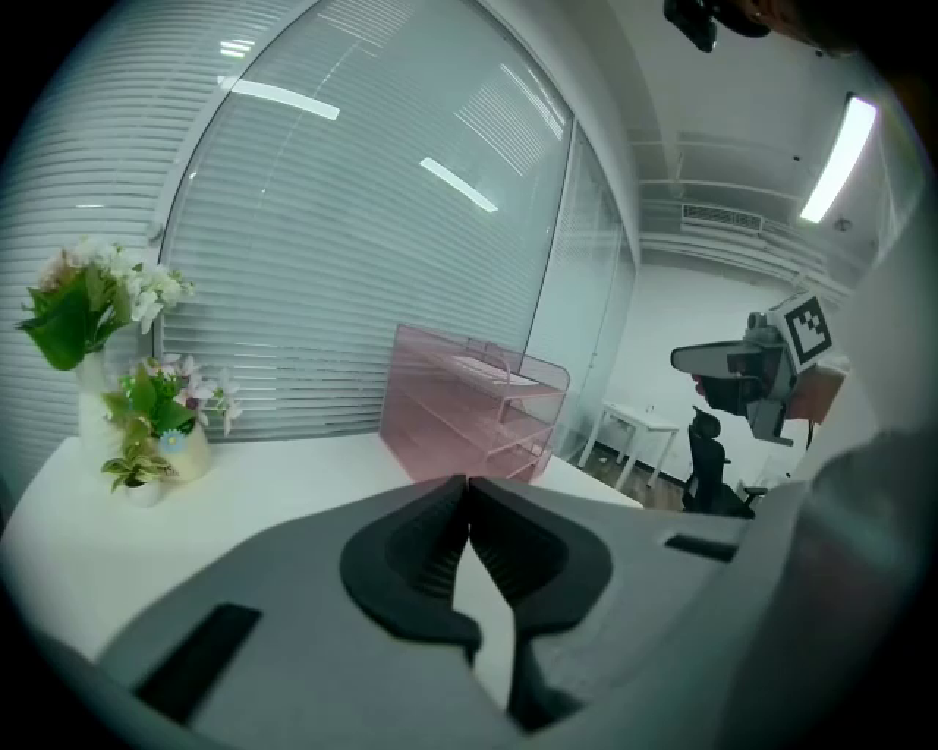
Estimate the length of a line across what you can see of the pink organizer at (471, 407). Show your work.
True span ≈ 37.2 cm
Opposite edges: (385, 398), (552, 432)
Span in the image = sqrt((552 - 385)^2 + (432 - 398)^2) = 170 px
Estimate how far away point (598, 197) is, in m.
1.178
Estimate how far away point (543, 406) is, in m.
0.454
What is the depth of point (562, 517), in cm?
6.3
